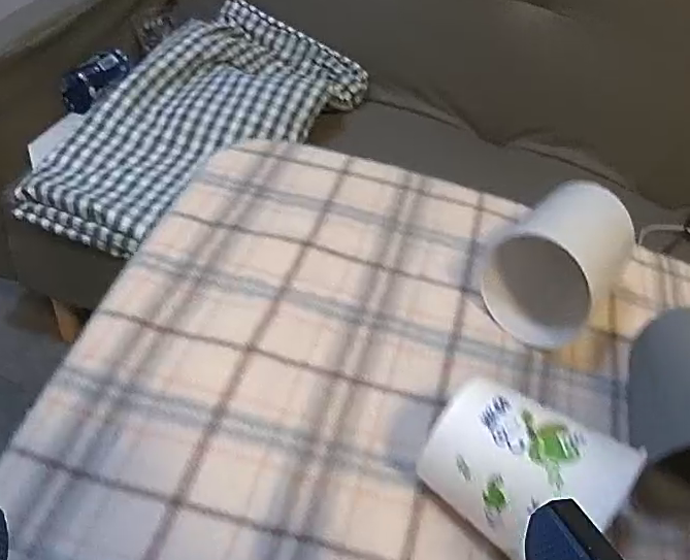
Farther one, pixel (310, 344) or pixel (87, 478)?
Pixel (310, 344).
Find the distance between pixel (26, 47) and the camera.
72 cm.
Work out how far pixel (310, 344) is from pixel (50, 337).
75 cm.
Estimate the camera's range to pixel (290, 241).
39 cm.
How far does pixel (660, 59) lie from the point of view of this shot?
87 cm.
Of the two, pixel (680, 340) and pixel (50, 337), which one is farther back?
Pixel (50, 337).
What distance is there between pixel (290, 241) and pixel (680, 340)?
23 cm.
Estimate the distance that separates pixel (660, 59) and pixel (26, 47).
92 cm.
